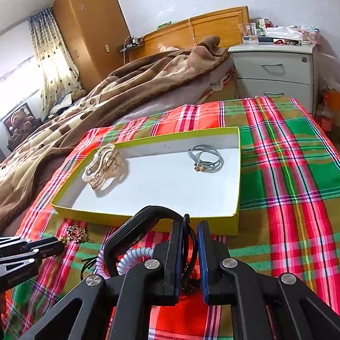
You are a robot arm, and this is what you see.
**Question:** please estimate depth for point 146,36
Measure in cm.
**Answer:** I'd say 156.5 cm.

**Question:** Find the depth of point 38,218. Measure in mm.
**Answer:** Looks like 302 mm.

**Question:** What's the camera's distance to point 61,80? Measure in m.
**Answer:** Approximately 2.115 m.

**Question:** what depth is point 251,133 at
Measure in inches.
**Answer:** The camera is 11.3 in from point 251,133.

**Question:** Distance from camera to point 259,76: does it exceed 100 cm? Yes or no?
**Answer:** no

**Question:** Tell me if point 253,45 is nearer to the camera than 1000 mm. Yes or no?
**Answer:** yes

